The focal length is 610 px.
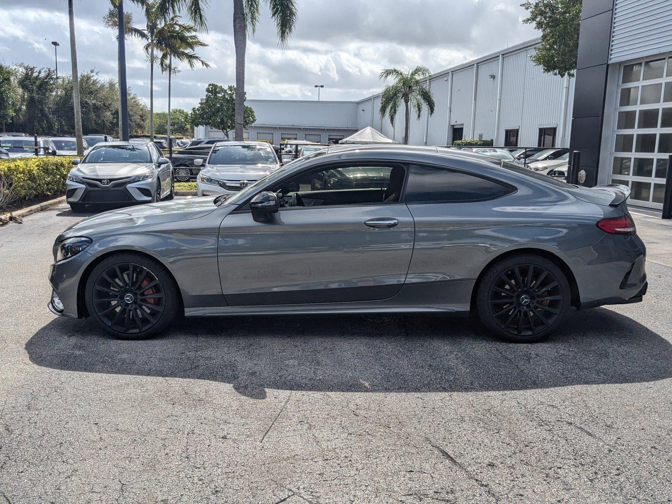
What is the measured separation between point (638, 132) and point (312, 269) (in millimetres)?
13369

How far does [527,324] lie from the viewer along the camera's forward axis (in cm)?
473

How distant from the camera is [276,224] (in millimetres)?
4664

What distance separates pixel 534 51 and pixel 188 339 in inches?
1233

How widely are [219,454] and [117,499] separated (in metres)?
0.54

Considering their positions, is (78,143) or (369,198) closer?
(369,198)

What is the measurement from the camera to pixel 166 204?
5418mm

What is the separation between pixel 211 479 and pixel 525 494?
1.43 meters

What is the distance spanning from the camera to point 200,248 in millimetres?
4664

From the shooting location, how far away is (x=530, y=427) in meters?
3.39

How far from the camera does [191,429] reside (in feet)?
11.0

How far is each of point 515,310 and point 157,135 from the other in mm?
69239

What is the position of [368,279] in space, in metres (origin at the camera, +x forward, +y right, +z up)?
(4.66, 0.24, -0.21)

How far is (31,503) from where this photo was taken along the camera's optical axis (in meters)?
2.66

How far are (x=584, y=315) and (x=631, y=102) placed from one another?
39.2 ft

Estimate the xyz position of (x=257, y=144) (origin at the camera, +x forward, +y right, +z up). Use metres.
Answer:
(14.32, -1.82, 2.51)

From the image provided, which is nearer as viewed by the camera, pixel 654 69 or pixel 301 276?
pixel 301 276

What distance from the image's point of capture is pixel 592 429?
3369 millimetres

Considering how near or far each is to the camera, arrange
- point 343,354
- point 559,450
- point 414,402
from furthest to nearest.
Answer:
point 343,354 → point 414,402 → point 559,450

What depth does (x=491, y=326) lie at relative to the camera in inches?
186

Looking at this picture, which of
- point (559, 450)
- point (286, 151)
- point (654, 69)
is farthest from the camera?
point (286, 151)

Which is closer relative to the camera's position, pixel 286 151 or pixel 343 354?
pixel 343 354

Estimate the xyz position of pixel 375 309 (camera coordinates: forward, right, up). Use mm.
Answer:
(4719, 305, -440)
